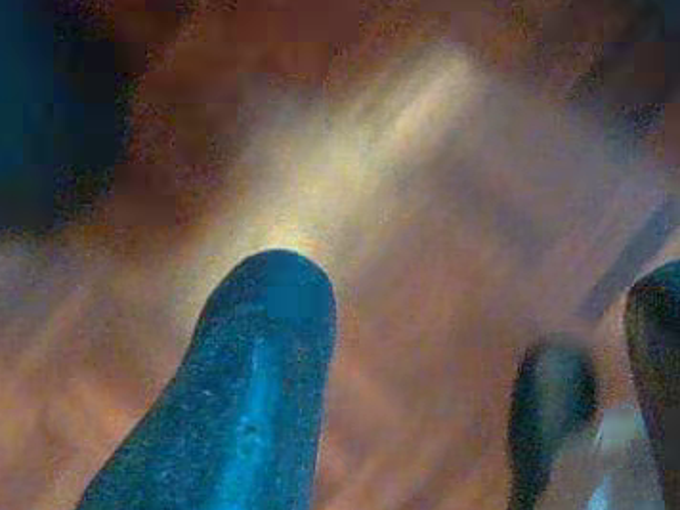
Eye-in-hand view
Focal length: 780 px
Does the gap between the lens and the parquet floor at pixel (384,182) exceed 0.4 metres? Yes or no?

Yes

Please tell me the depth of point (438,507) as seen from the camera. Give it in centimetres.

It's 64.8 centimetres away.

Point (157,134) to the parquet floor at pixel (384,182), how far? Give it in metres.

Estimated: 0.198 metres.

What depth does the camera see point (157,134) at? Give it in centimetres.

Its depth is about 66.8 centimetres.

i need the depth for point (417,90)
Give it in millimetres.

Close to 639 millimetres.

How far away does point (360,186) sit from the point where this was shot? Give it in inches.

Around 25.4 inches.

